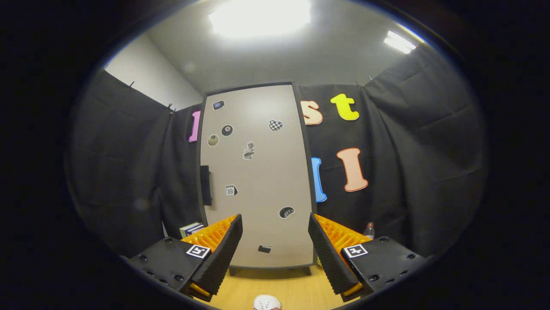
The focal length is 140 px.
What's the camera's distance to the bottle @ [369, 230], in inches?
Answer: about 29.1 in
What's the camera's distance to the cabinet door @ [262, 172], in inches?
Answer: about 17.1 in
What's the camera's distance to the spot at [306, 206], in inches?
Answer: about 16.3 in
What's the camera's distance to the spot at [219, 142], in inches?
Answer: about 17.8 in
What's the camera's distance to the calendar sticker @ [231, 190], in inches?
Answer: about 16.7 in
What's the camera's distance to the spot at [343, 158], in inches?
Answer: about 35.6 in
